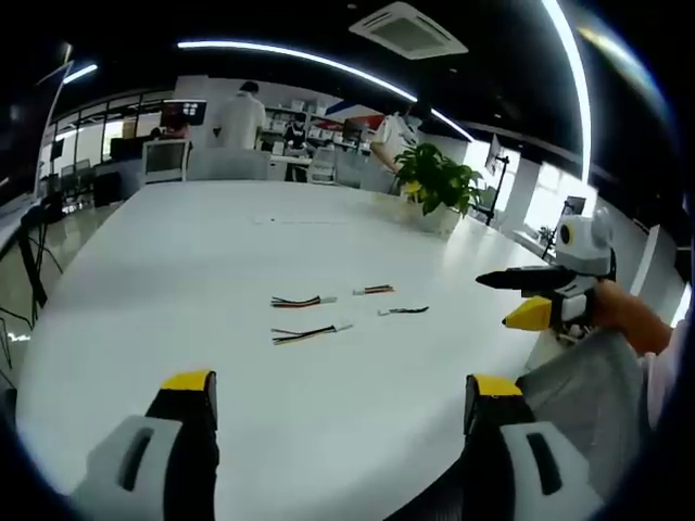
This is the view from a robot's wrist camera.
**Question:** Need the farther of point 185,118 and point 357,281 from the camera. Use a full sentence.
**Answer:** Between point 185,118 and point 357,281, the object deeper in the scene is point 185,118.

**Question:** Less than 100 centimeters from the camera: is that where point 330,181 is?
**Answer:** no

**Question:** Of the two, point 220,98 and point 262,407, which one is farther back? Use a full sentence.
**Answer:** Given point 220,98 and point 262,407, the farther one from the lens is point 220,98.

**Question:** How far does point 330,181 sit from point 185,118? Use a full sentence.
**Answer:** Between point 185,118 and point 330,181, the distance is 233 centimeters.

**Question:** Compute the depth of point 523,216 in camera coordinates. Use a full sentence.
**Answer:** The depth of point 523,216 is 401 centimeters.

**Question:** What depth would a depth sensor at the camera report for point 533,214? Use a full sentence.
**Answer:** The depth of point 533,214 is 379 centimeters.

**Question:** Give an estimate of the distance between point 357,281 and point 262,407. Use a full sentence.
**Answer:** The vector from point 357,281 to point 262,407 has a length of 26 centimeters.

